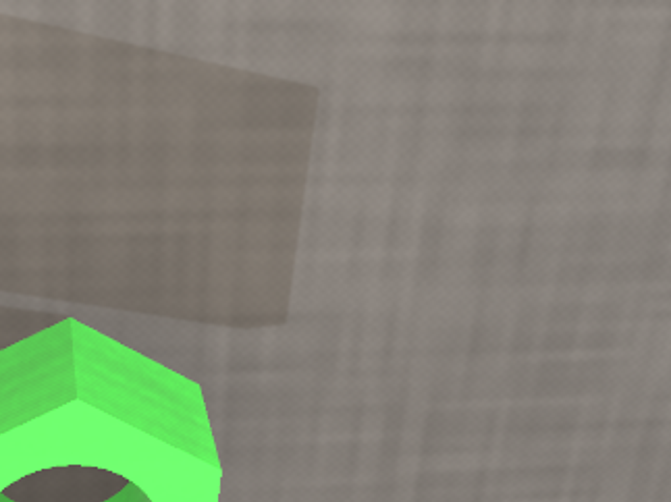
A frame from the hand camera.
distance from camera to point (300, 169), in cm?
10.3 centimeters
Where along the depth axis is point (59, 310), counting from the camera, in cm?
10.4 centimeters
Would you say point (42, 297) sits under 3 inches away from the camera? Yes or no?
no
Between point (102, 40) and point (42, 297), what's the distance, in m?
0.025 meters
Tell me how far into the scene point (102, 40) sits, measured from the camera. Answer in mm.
93 millimeters
